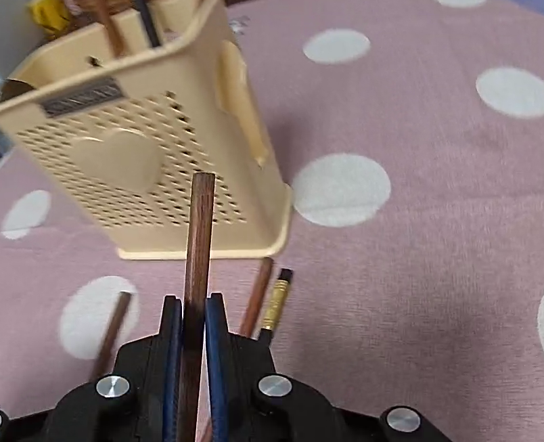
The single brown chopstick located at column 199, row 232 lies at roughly 140 millimetres from the camera.
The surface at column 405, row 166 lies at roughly 283 millimetres from the camera.
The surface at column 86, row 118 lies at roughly 188 millimetres from the camera.
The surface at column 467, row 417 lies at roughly 172 millimetres from the camera.
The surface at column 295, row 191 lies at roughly 299 millimetres from the camera.
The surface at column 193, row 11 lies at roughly 203 millimetres from the camera.
